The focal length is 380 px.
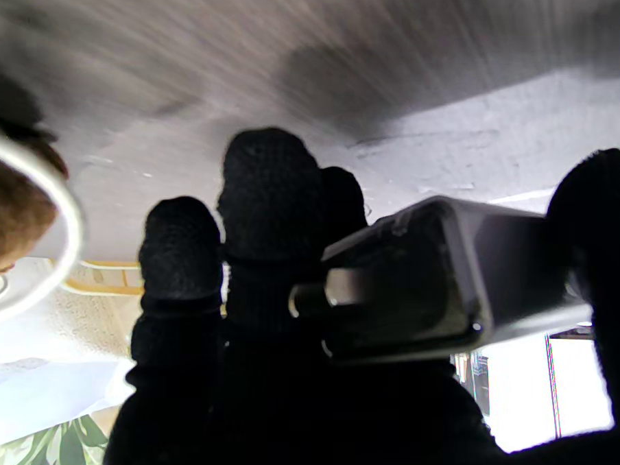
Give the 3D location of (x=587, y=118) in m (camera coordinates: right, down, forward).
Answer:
(0.075, -0.031, 0.097)

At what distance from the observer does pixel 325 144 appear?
0.364ft

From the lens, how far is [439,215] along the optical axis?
2.41 inches

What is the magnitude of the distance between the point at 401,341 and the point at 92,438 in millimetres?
612

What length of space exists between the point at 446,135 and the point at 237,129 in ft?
0.194

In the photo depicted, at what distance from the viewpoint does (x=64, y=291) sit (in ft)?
1.622

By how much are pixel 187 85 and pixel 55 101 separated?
0.031m

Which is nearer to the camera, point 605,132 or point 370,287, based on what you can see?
point 370,287

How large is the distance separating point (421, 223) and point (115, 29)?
6.0 centimetres

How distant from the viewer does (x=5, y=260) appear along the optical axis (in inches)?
3.07

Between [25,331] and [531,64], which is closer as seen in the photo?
[531,64]

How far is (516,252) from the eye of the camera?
6.8cm

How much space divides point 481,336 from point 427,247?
1.7 cm

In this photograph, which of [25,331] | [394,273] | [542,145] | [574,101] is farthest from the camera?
[25,331]

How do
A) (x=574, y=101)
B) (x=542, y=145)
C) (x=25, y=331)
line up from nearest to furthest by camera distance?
(x=574, y=101)
(x=542, y=145)
(x=25, y=331)

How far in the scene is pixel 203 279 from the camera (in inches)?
3.89

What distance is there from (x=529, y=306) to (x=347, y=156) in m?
0.073

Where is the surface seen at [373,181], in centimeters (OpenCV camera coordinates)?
(2.6, -2.1, 15.2)

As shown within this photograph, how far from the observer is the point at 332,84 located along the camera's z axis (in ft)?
0.259

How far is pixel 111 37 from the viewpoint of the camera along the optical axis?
0.206 feet

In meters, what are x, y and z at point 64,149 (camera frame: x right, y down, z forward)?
(-0.071, -0.024, 0.109)

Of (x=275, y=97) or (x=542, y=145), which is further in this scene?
(x=542, y=145)

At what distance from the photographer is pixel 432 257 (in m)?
0.062
